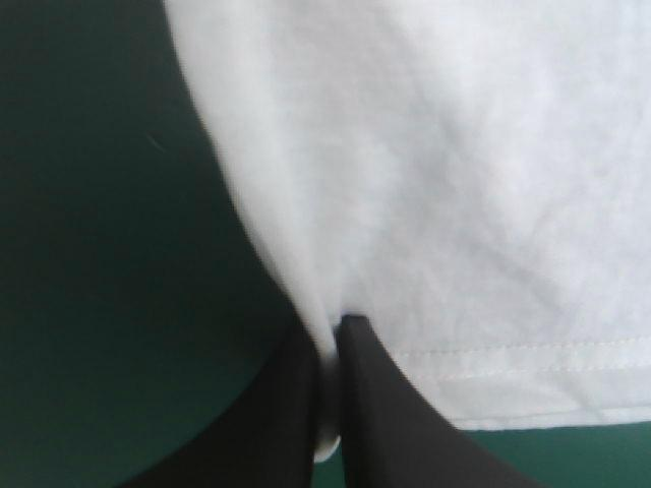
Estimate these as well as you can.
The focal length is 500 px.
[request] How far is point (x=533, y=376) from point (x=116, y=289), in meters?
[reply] ~0.098 meters
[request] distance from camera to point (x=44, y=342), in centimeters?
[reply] ~11.7 centimeters
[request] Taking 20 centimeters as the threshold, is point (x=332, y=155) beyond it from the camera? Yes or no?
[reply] no
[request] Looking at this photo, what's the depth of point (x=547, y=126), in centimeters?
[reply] ~10.1 centimeters
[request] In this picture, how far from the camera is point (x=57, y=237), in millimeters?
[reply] ~105 millimeters
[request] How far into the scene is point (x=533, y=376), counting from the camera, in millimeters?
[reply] ~120 millimeters
